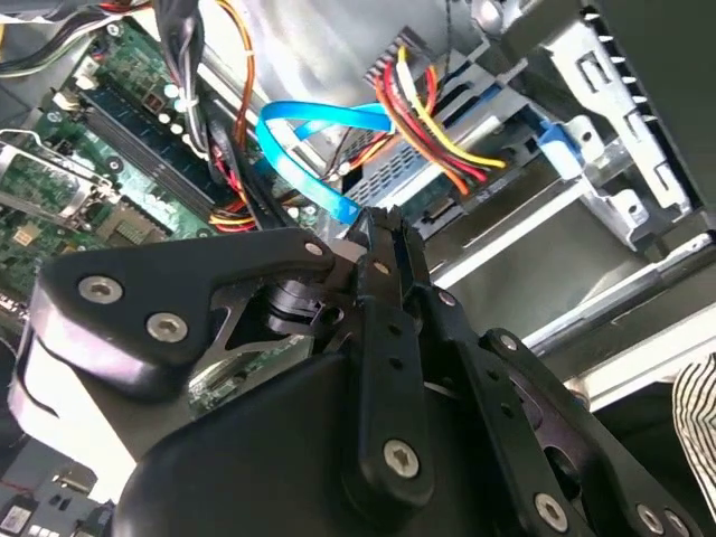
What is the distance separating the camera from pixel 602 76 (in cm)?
12.6

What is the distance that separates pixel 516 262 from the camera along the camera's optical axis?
0.253 m

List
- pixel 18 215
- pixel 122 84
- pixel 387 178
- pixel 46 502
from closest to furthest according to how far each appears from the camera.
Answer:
pixel 387 178 < pixel 122 84 < pixel 46 502 < pixel 18 215

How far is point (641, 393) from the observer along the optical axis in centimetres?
68.4

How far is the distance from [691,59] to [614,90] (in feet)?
0.061

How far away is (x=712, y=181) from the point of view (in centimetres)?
13.8

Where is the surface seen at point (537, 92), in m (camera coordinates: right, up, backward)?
(0.065, 0.063, -0.159)

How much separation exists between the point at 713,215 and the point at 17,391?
0.630 feet

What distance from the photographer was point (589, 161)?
151 mm

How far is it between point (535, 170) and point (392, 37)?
0.161 metres

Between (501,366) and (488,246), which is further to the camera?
(488,246)

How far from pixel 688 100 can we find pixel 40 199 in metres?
0.366

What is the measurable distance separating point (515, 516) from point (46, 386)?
7.4cm

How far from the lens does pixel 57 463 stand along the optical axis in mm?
310

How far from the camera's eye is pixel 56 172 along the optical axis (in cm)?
30.0

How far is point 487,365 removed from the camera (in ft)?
0.309

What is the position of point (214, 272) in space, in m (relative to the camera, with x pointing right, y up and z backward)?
(-0.027, -0.001, -0.086)

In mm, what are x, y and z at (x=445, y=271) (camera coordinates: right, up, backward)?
(37, -2, -181)

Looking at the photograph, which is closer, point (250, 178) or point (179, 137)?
point (250, 178)

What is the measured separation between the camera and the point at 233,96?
0.283 meters

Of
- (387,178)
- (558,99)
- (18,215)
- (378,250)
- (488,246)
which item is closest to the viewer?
(378,250)

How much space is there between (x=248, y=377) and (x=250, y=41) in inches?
11.06

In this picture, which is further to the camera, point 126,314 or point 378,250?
point 378,250
